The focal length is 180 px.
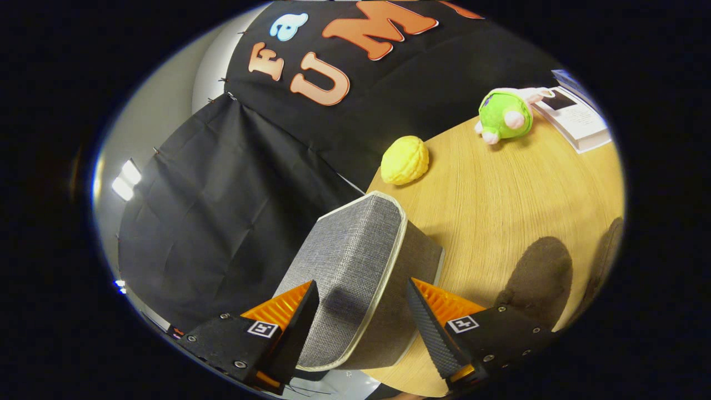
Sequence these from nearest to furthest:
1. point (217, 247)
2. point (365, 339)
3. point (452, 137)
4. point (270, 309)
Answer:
point (270, 309), point (365, 339), point (452, 137), point (217, 247)

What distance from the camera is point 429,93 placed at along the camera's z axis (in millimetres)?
507

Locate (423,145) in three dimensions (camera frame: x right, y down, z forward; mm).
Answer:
(179, -200, 469)

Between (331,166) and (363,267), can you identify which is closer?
(363,267)

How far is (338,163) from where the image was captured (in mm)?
1100

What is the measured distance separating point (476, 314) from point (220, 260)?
1051mm

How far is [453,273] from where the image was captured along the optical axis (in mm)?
241

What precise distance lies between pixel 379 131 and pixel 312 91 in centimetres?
42.0

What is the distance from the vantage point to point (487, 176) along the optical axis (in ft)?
0.962

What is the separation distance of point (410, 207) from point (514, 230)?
283mm

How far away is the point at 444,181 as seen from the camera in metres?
0.402

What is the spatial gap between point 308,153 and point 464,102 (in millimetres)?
903

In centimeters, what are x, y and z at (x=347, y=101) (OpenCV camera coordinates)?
(-5.9, -55.4, 70.0)

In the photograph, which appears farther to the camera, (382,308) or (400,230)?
(400,230)

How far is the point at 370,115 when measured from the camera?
2.379 feet

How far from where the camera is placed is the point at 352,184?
115.2cm

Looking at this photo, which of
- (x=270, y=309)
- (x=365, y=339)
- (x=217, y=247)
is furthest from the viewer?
(x=217, y=247)

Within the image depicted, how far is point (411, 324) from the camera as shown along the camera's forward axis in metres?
0.193

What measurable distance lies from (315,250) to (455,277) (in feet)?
0.715

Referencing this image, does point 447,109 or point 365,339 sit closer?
point 365,339

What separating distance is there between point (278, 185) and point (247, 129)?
1.686 ft

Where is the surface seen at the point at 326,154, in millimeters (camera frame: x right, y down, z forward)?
(-210, -377, 1072)

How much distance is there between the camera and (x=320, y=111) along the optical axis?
81.4 centimetres
